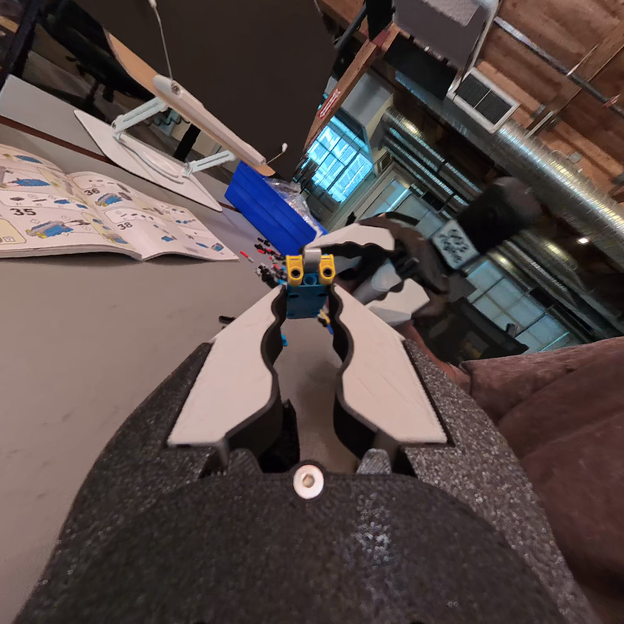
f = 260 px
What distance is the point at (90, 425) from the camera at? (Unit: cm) 13.7 centimetres
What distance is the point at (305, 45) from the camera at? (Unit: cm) 49.8 centimetres
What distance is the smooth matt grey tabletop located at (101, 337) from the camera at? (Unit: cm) 17.6 centimetres
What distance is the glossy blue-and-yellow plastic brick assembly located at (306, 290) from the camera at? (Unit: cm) 13.6 centimetres
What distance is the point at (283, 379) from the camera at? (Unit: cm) 28.2 centimetres
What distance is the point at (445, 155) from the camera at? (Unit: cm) 488.0 centimetres
